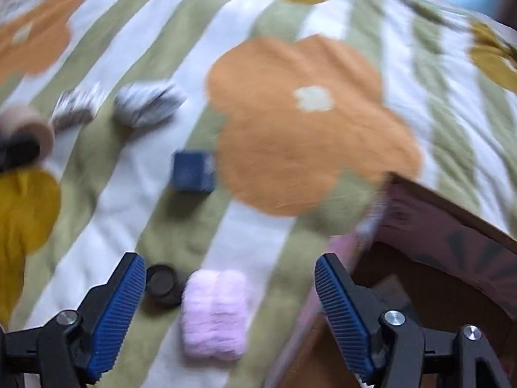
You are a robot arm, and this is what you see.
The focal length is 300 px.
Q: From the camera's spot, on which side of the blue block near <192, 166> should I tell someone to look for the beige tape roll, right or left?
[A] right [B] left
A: [B] left
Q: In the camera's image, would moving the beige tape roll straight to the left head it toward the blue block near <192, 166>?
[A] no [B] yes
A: [A] no
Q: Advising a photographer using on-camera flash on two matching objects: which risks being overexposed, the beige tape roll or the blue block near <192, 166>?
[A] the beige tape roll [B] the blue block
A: [A] the beige tape roll
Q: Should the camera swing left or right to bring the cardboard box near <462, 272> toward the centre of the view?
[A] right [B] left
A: [A] right
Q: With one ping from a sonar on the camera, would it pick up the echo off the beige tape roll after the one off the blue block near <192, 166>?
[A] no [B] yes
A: [A] no
